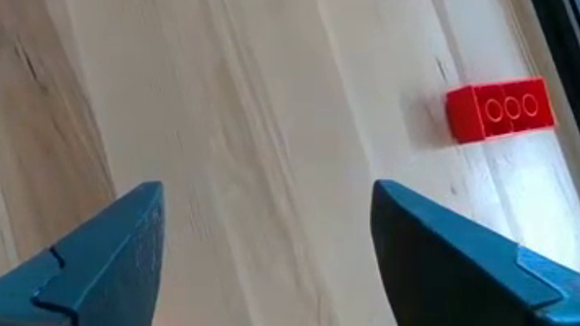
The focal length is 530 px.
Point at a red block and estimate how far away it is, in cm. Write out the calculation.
Position in the image: (494, 110)
Opposite edges: (494, 84), (504, 134)
Size in the image = sqrt((504 - 494)^2 + (134 - 84)^2) = 51 px
Real size ≈ 2.9 cm
Distance from the camera = focal length * real size / size in the image = 530 * 2.9 / 51 = 30.1 cm
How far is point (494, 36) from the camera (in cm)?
34.5
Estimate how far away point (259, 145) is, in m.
0.26
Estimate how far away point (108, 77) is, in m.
0.23
